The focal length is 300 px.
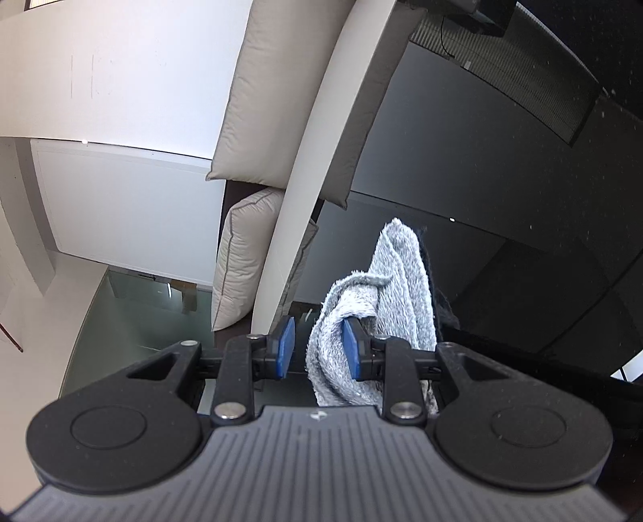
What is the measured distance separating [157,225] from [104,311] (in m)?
2.387

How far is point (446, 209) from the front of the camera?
6.107 ft

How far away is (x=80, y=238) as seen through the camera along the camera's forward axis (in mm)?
1789

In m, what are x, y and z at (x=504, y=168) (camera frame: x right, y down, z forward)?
(1.223, -0.568, 1.637)

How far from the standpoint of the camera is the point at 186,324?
3562mm

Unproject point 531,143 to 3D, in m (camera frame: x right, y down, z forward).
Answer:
(1.414, -0.739, 1.516)

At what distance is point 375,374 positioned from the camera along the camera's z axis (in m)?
0.090

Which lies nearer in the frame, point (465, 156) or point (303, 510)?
point (303, 510)

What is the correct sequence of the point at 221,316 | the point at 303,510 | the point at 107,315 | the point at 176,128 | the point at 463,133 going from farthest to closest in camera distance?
the point at 107,315 > the point at 221,316 > the point at 463,133 > the point at 176,128 > the point at 303,510

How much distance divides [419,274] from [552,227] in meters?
2.412

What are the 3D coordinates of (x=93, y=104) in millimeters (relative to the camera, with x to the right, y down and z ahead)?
(-1278, -848, 1165)

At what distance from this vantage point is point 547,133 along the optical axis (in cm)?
146.8

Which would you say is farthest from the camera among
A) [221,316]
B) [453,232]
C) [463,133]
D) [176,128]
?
[453,232]

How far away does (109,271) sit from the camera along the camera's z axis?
11.491ft

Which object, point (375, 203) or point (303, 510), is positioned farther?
point (375, 203)

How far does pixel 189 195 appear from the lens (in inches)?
64.34

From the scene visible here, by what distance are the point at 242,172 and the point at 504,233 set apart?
6.485ft

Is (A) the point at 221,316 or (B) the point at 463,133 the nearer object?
(B) the point at 463,133

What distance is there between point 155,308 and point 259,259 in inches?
114.45

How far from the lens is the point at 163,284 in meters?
3.742

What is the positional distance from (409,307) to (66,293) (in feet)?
14.477

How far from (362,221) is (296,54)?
3.749 feet

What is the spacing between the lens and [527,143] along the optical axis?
1.521 m
